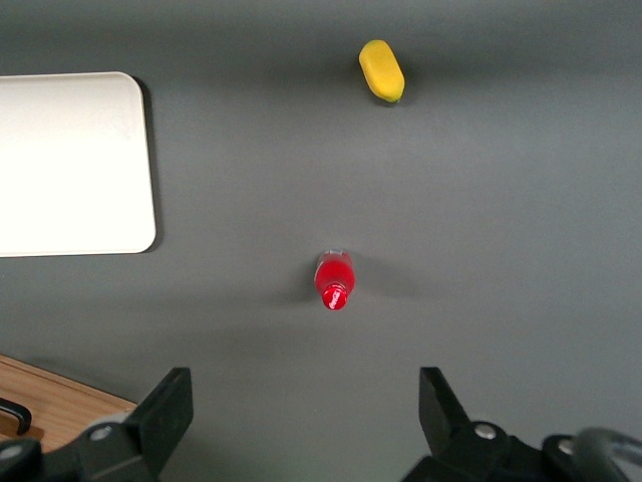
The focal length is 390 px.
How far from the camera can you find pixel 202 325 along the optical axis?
0.621m

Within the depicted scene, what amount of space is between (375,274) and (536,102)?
1.149ft

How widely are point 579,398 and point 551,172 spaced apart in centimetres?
37.9

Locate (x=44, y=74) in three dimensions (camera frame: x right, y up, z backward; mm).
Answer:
(-414, 246, -564)

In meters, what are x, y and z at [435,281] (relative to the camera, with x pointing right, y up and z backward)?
(0.174, -0.063, -0.609)

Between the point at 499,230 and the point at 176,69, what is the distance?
0.543 m

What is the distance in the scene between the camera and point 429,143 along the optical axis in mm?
578

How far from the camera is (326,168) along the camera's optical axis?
584 mm

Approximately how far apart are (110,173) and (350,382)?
1.641 feet

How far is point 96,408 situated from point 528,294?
71.0 cm

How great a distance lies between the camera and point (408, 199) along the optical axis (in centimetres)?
59.0

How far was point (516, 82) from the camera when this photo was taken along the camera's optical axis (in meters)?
0.565

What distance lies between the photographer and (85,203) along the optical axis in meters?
0.591

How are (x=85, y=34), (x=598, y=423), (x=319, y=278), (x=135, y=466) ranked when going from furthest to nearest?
(x=598, y=423)
(x=85, y=34)
(x=319, y=278)
(x=135, y=466)

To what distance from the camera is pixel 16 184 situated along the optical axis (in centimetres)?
58.8

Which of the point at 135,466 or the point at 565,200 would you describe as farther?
the point at 565,200

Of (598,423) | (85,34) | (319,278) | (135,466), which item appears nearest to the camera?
(135,466)

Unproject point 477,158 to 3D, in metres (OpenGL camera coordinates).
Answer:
(0.230, 0.126, -0.581)

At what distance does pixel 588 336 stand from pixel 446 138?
398 mm

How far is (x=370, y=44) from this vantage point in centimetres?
52.1

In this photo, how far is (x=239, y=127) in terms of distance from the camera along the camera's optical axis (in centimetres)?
57.5

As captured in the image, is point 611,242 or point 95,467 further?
point 611,242
